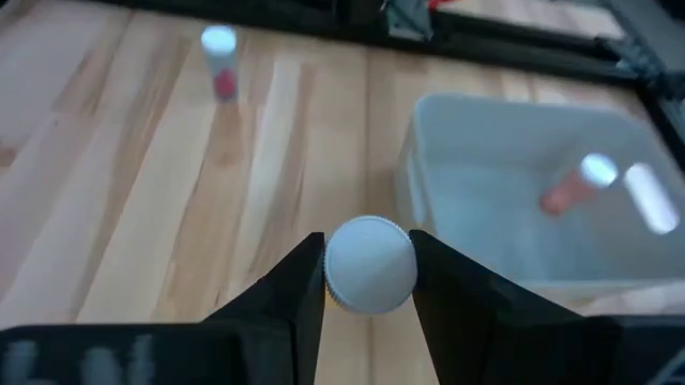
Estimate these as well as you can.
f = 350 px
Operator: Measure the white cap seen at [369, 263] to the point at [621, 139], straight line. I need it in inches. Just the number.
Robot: 11.7
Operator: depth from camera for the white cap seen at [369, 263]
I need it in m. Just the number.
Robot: 0.095
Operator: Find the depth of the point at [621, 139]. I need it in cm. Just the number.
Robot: 28.3
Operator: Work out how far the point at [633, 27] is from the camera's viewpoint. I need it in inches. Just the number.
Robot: 19.0
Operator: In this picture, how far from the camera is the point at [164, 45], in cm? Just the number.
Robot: 35.6
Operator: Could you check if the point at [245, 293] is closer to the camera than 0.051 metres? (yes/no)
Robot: No.
